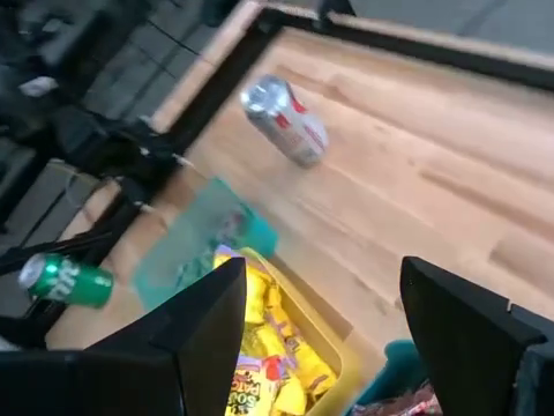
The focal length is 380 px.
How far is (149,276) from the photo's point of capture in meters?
0.532

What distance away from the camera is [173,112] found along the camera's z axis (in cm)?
78.3

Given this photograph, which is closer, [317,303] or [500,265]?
[500,265]

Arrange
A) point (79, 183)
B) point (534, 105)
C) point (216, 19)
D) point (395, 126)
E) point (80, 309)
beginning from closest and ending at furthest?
1. point (534, 105)
2. point (395, 126)
3. point (80, 309)
4. point (216, 19)
5. point (79, 183)

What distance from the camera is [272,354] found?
39.6 centimetres

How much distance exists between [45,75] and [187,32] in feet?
9.159

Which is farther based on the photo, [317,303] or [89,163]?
[89,163]

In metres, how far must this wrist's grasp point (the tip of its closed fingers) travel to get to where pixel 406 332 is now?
0.297

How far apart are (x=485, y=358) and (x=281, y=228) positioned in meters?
0.440

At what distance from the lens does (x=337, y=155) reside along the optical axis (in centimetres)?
50.1

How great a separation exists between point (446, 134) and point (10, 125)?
17.39 inches

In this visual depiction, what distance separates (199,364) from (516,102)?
45.1cm

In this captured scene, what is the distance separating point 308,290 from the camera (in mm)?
442

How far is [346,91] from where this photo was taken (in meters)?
0.539

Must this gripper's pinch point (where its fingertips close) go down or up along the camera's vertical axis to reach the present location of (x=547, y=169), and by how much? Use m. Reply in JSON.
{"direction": "up", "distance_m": 0.056}

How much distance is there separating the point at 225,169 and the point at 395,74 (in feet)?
0.969

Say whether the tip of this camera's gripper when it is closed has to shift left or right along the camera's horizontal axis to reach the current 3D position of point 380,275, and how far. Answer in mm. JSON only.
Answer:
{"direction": "right", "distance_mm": 97}

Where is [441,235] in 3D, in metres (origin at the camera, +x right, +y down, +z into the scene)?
(0.172, 0.028, 0.382)

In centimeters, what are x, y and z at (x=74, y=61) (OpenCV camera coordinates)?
(-48.9, -35.3, 91.8)

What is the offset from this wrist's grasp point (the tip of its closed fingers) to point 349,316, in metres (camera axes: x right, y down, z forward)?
(0.063, 0.098, 0.293)

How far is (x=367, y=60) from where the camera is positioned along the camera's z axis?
0.542 metres

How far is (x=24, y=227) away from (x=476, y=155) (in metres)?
3.618

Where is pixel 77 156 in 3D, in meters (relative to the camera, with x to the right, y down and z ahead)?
(-0.307, -0.079, 0.587)

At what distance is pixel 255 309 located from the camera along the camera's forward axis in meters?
0.424

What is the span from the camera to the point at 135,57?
3191 mm

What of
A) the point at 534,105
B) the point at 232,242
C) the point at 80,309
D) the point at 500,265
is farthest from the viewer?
the point at 80,309

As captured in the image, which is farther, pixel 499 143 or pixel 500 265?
pixel 499 143
